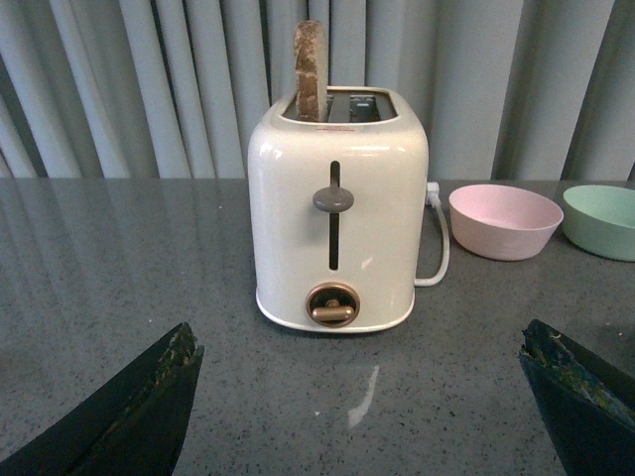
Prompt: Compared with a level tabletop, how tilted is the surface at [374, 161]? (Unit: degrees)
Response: 71°

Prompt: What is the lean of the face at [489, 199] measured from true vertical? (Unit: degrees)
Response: 20°

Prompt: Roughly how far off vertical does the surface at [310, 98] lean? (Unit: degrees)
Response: 12°

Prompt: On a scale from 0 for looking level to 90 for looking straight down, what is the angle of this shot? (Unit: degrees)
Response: 29°

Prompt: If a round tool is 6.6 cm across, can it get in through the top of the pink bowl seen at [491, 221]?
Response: Yes

